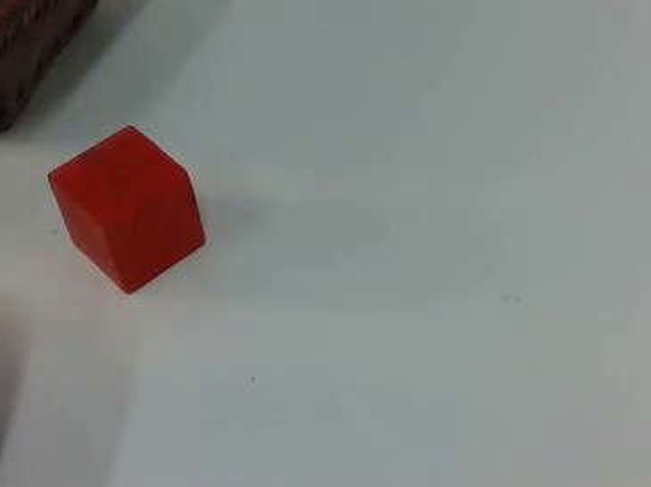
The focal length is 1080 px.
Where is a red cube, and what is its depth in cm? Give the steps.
Location: (126, 197)
Edge pixels: (91, 149), (170, 267)
Size in the image = sqrt((170 - 91)^2 + (267 - 149)^2) = 142 px
Actual size ≈ 6.6 cm
Depth = focal length * actual size / size in the image = 1080 * 6.6 / 142 = 50.2 cm
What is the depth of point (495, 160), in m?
0.550
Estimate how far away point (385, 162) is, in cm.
55.5
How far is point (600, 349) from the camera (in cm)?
46.8
